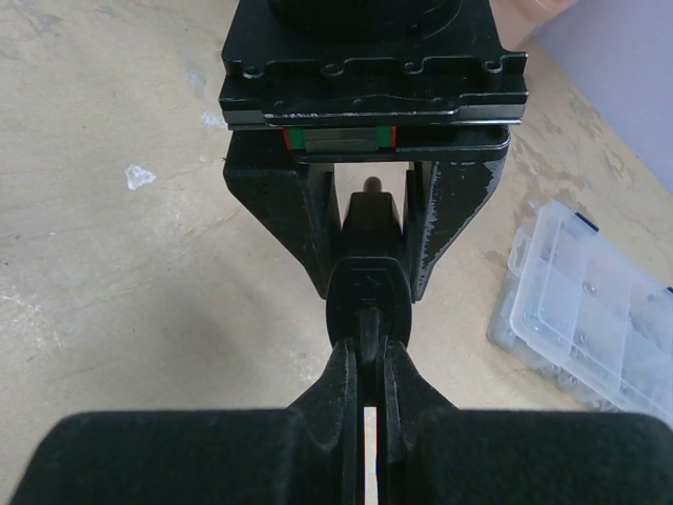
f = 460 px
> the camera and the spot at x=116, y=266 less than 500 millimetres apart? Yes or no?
Yes
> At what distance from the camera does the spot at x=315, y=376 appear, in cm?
About 27.9 centimetres
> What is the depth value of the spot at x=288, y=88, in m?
About 0.121 metres
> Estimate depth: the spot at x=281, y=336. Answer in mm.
About 281 millimetres
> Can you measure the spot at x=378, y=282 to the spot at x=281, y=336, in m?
About 0.145 metres
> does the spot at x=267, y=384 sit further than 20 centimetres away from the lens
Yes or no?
Yes
